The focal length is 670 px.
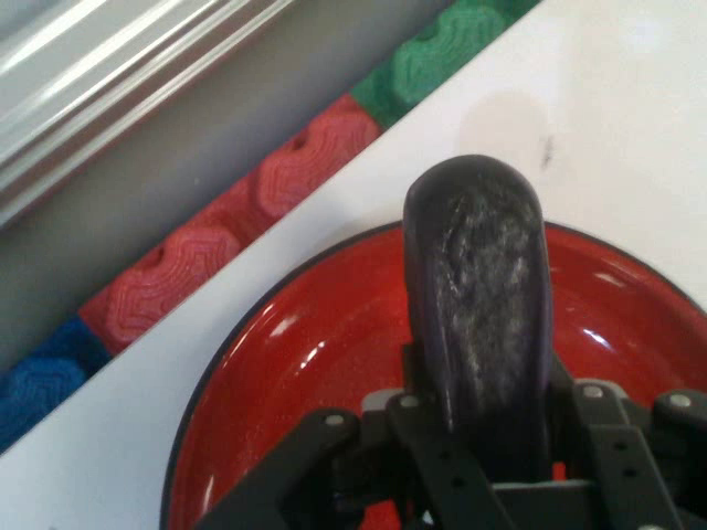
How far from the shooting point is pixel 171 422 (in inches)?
11.63

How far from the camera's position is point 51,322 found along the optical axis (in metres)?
0.535

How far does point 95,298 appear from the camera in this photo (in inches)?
19.97

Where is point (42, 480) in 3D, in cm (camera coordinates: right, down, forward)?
(-13.4, 9.4, 29.1)

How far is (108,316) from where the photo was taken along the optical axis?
1.611ft

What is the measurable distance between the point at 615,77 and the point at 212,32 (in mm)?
212

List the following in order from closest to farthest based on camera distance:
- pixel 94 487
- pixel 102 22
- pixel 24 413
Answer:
pixel 94 487, pixel 102 22, pixel 24 413

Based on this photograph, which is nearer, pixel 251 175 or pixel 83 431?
pixel 83 431

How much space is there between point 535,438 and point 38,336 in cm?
47.7

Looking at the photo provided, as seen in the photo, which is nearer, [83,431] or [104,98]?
[83,431]

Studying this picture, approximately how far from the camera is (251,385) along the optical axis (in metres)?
0.289

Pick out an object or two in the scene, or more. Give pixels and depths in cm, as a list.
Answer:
- red plate (320, 364): 29.7 cm
- eggplant (481, 299): 14.2 cm

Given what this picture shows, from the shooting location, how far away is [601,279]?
0.289 m

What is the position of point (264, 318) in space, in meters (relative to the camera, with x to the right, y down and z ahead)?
(-0.038, 0.023, 0.285)

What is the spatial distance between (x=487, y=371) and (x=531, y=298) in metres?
0.018

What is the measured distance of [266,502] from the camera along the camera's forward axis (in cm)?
11.1

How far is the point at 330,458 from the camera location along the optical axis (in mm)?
128

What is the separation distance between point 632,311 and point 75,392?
0.810ft
